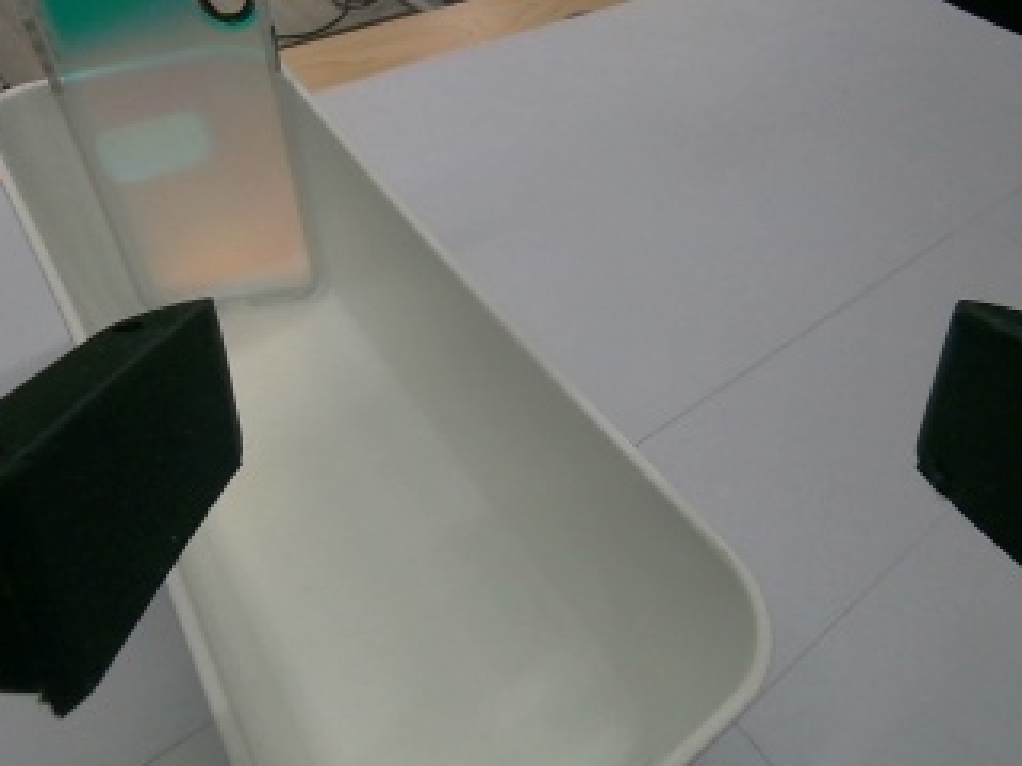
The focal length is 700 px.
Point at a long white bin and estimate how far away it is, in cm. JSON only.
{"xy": [464, 598], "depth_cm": 22.8}
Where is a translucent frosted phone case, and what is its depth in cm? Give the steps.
Pixel: (164, 65)
Edge pixels: (84, 158), (283, 126)
Size in the image = sqrt((283 - 84)^2 + (158 - 126)^2) = 202 px
Actual size ≈ 7.1 cm
Depth = focal length * actual size / size in the image = 700 * 7.1 / 202 = 24.6 cm
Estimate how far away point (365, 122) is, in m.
0.402
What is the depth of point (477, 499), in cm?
25.0
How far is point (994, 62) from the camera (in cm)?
50.1
